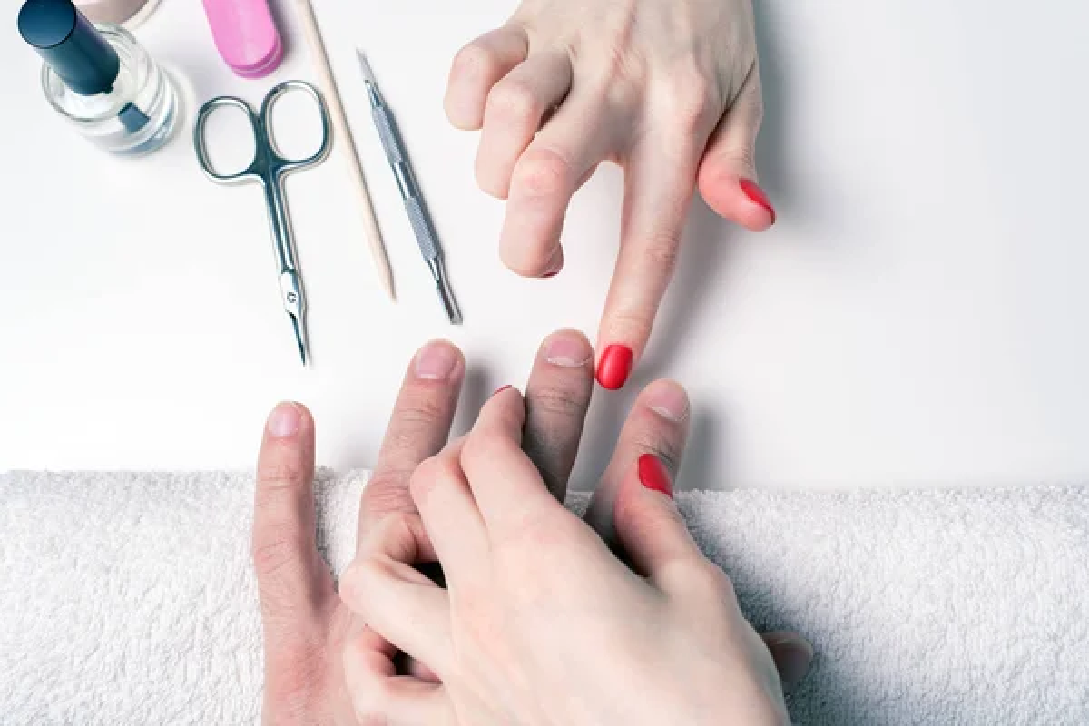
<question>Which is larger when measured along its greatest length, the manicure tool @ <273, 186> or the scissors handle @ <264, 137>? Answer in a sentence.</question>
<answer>That would be the manicure tool.</answer>
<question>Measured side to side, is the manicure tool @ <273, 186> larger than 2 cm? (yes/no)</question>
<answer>Yes</answer>
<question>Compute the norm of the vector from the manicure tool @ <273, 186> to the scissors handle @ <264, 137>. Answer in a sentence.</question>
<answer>My estimate is 1.8 cm.</answer>
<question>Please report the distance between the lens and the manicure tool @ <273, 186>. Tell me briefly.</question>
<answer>Roughly 51.1 cm.</answer>
